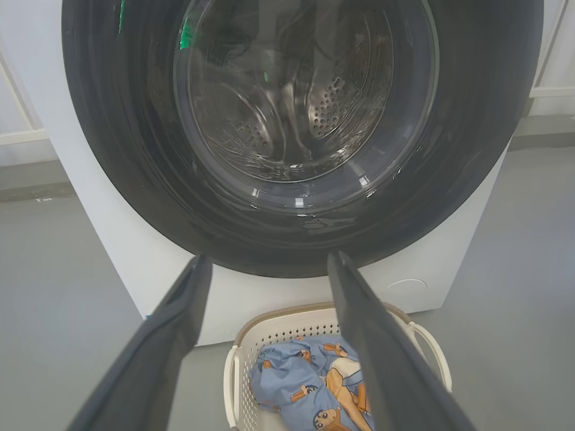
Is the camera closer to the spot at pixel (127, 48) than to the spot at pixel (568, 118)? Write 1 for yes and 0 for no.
1
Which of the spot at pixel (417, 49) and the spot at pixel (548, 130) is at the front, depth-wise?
the spot at pixel (417, 49)
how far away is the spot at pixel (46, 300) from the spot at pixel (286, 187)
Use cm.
66.4 cm
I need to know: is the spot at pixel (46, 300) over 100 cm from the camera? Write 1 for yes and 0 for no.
0
